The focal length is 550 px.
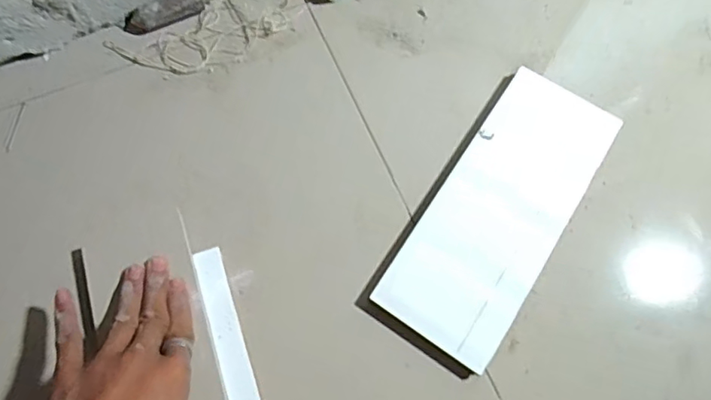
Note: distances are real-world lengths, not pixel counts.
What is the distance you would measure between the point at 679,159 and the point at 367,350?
31.0 centimetres

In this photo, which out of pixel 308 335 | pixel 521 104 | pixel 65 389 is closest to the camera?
pixel 65 389

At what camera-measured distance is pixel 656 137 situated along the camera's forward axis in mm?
490

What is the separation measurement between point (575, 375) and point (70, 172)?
17.56 inches

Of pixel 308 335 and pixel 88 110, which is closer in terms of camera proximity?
pixel 308 335

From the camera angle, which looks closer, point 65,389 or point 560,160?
point 65,389

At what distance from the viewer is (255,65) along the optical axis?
19.95 inches

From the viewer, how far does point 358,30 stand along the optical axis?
520 millimetres

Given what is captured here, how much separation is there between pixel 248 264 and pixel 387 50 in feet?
0.776

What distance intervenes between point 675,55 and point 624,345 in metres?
0.271

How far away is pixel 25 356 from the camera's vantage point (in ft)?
1.400

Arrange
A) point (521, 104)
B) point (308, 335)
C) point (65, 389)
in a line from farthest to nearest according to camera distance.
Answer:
point (521, 104) > point (308, 335) > point (65, 389)

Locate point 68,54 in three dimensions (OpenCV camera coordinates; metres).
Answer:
(-0.277, -0.140, 0.505)

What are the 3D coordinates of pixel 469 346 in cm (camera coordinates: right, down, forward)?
(8.4, 10.8, 42.2)

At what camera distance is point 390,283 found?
0.435 m

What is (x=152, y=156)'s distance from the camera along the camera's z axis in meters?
0.479

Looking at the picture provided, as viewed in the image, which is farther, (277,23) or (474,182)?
(277,23)

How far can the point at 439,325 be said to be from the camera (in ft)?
1.403

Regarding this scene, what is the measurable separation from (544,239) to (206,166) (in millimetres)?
288

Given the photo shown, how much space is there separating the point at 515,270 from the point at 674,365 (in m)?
0.133

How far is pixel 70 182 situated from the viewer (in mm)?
471

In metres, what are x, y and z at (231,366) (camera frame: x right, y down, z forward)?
(-0.094, 0.125, 0.418)

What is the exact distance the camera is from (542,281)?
1.479 feet
